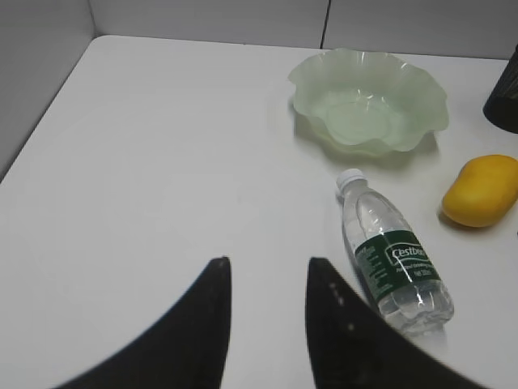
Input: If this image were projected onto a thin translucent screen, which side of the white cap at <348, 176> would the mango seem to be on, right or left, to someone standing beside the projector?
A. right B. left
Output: A
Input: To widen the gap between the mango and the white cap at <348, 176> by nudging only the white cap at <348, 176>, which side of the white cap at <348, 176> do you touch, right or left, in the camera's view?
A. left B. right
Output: B
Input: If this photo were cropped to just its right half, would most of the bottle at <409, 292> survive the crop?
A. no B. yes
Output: B
